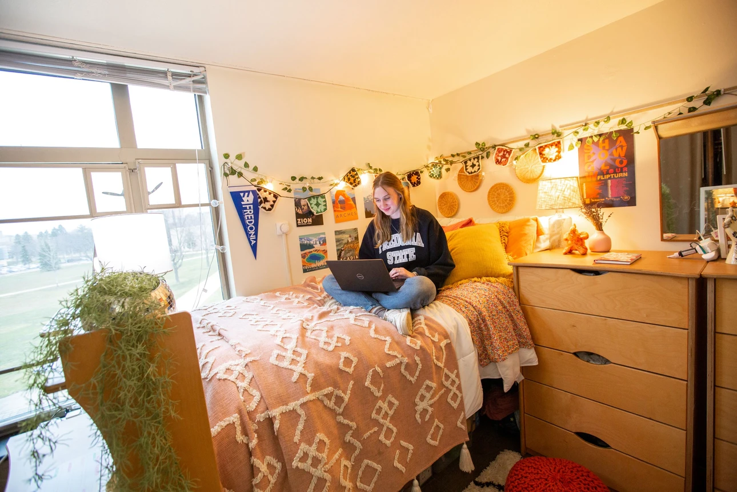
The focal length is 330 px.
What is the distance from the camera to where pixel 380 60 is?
2277mm

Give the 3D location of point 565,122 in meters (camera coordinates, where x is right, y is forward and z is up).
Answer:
(1.35, 2.25, 0.84)

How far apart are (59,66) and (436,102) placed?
8.92 feet

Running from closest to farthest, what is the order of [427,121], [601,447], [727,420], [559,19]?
[727,420], [601,447], [559,19], [427,121]

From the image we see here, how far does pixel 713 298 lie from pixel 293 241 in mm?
2227

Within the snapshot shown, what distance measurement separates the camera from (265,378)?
1.05 metres

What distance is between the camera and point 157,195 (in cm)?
211

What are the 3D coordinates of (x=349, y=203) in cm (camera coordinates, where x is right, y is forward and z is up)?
(-16, 275, 35)

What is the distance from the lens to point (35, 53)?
5.66 feet

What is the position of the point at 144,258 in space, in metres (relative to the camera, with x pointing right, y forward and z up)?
(-1.11, 1.62, -0.06)

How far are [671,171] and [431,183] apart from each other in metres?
1.78

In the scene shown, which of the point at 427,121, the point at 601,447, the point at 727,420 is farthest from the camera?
the point at 427,121

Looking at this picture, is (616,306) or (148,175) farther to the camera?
(148,175)

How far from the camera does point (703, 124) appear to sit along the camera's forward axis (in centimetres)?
172

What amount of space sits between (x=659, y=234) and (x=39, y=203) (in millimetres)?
3539

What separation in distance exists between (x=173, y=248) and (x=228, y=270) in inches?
14.6

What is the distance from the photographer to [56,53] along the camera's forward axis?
1.74m

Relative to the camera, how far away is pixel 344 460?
3.51 feet

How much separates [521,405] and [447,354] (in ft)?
2.13

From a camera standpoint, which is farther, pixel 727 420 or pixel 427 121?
pixel 427 121

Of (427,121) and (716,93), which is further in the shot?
(427,121)

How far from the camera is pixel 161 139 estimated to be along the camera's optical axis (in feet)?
7.06

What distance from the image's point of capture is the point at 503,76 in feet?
8.41
